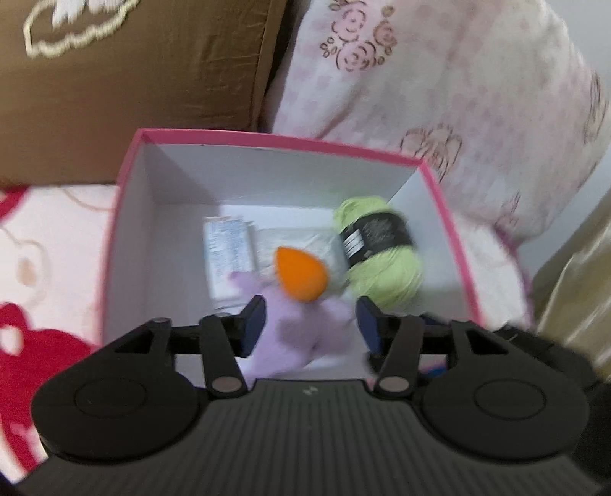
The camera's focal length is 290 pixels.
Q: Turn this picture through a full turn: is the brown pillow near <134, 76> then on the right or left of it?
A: left
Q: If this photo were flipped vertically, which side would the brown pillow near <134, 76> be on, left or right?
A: left
